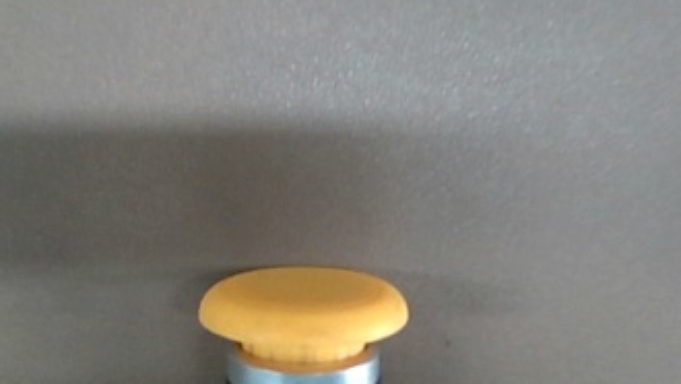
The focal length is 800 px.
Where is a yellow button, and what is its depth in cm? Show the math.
Pixel: (292, 314)
Endpoints: (199, 316), (407, 316)
Size in pixels = 407 - 199 = 208 px
True size ≈ 4.1 cm
Depth = focal length × true size / size in pixels = 800 × 4.1 / 208 = 15.8 cm
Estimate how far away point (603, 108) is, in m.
0.172
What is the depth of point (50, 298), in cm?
16.9
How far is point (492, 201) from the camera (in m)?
0.173
